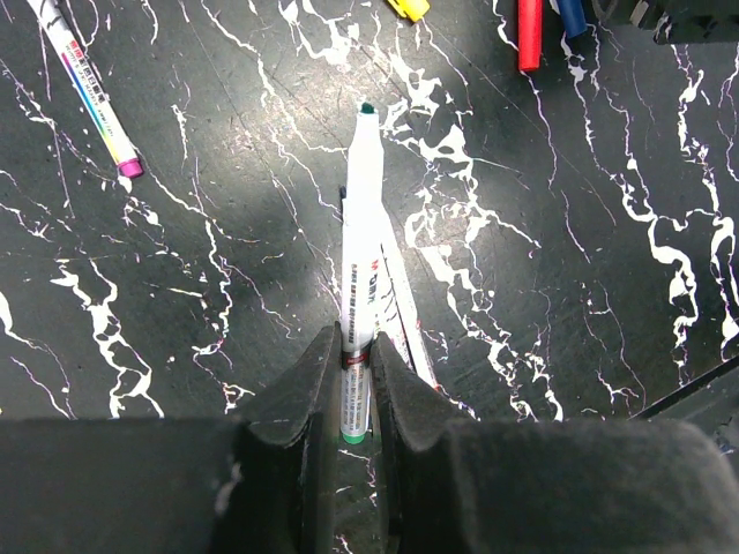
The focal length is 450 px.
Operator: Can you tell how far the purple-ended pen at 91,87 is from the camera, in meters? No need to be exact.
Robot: Around 0.22 m.
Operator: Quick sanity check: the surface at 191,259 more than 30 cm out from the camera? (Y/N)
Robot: N
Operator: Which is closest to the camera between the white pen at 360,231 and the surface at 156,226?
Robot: The nearer one is the white pen at 360,231.
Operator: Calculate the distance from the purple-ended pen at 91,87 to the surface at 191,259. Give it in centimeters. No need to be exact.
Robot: Estimated: 10 cm.
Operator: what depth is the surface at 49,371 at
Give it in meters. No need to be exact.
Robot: Looks like 0.25 m.
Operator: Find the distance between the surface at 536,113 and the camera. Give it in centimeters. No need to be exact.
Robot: I'd say 27 cm.
